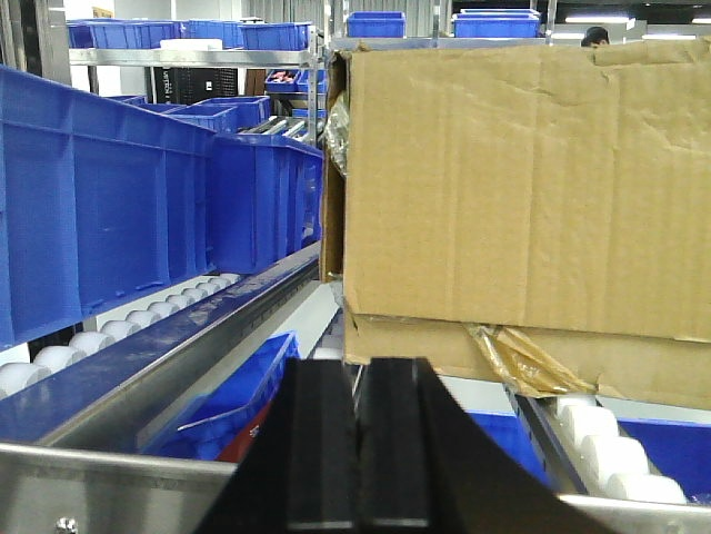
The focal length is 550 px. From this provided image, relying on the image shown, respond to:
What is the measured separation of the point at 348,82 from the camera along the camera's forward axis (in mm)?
345

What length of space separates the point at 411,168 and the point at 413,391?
238 mm

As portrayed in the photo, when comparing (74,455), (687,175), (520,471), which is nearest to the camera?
(520,471)

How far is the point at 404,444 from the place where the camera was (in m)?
0.09

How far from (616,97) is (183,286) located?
1.469 feet

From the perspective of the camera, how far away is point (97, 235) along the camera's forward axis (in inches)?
16.25

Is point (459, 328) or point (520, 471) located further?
point (459, 328)

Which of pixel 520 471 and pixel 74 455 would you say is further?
pixel 74 455

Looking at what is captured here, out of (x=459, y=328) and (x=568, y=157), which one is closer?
(x=568, y=157)

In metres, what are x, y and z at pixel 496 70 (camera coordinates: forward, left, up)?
(0.313, -0.078, 0.101)

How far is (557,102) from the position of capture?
30.7cm

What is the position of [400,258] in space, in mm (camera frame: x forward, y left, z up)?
(329, -25, -6)

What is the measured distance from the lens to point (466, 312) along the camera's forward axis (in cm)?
32.4

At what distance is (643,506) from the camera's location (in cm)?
16.7

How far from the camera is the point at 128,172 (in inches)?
17.80

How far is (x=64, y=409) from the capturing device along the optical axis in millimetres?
216

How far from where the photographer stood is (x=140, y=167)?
470 mm

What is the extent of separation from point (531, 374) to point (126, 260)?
1.082ft

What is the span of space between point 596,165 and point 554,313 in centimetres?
8.6

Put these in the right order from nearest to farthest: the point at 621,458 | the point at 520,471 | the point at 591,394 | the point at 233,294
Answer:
the point at 520,471, the point at 621,458, the point at 591,394, the point at 233,294

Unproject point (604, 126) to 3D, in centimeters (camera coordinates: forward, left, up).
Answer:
(30.3, -13.5, 6.7)

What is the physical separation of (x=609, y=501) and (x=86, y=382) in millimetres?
212

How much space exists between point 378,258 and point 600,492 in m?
0.16
